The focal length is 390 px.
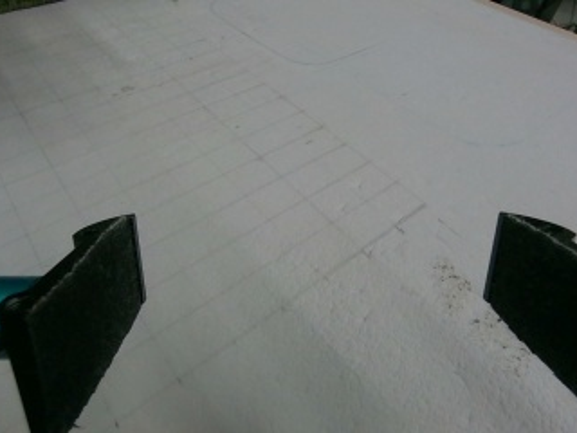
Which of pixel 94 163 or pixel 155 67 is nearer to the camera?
pixel 94 163

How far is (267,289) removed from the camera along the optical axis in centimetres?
16.7

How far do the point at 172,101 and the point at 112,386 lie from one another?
177mm

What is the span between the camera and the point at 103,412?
131 millimetres

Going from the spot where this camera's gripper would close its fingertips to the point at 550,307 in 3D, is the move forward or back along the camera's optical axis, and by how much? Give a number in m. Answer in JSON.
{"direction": "back", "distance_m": 0.032}

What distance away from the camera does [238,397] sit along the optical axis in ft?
0.453

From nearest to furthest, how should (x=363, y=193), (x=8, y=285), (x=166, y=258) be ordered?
(x=8, y=285)
(x=166, y=258)
(x=363, y=193)

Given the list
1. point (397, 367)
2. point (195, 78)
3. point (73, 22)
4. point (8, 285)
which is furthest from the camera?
point (73, 22)

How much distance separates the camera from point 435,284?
6.90 inches

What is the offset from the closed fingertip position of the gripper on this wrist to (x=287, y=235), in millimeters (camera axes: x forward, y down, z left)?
(75, 1, 4)

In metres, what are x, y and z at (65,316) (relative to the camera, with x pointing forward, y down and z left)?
(0.065, 0.017, 0.038)

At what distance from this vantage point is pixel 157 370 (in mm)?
142

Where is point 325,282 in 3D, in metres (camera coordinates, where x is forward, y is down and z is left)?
(0.172, 0.029, -0.016)

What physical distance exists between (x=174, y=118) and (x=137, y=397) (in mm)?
164

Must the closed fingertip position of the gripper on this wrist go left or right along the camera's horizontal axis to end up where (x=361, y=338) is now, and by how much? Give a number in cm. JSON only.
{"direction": "right", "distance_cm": 2.5}

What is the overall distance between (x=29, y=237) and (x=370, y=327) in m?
0.158

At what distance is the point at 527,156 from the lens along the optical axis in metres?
0.238

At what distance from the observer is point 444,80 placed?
286 millimetres

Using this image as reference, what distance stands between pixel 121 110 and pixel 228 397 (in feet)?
0.610

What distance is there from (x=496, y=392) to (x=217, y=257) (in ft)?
0.400

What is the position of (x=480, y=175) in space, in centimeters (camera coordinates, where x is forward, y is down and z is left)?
(22.3, -2.3, -10.7)

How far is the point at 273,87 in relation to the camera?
0.266 meters

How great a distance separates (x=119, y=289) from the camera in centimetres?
8.7

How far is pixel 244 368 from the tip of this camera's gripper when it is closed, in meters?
0.062

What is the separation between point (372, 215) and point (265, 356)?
0.293 ft

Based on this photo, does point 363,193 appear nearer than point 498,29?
Yes
